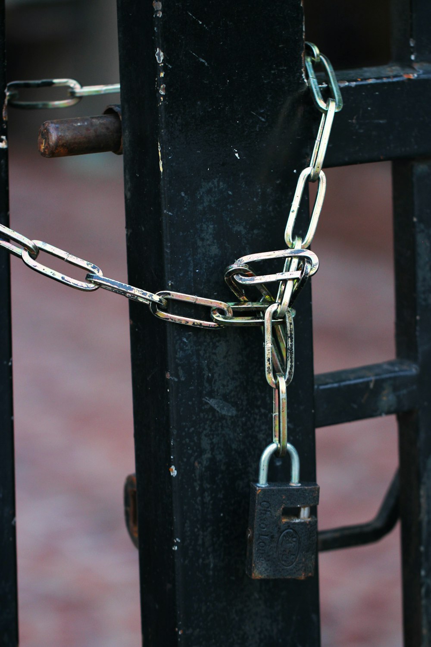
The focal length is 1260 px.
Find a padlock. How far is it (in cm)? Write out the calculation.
Position in the image: (282, 524)
Opposite edges: (280, 577), (287, 444)
Apparent size = sqrt((287 - 280)^2 + (577 - 444)^2) = 133 px
Real size: about 6.7 cm
Distance from the camera = focal length * real size / apparent size = 1260 * 6.7 / 133 = 63.5 cm
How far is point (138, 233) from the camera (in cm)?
63.6
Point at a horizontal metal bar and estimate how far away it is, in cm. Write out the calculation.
Position in the image: (364, 392)
Opposite edges: (315, 403), (416, 380)
Apparent size = sqrt((416 - 315)^2 + (403 - 380)^2) = 104 px
Real size: about 6.0 cm
Distance from the camera = focal length * real size / apparent size = 1260 * 6.0 / 104 = 72.7 cm
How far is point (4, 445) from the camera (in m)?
0.65
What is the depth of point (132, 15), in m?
0.61
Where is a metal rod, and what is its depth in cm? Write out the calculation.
Position in the image: (367, 527)
Opposite edges: (320, 551), (398, 502)
Apparent size = sqrt((398 - 320)^2 + (551 - 502)^2) = 92 px
Real size: about 6.0 cm
Distance from the camera = focal length * real size / apparent size = 1260 * 6.0 / 92 = 82.2 cm
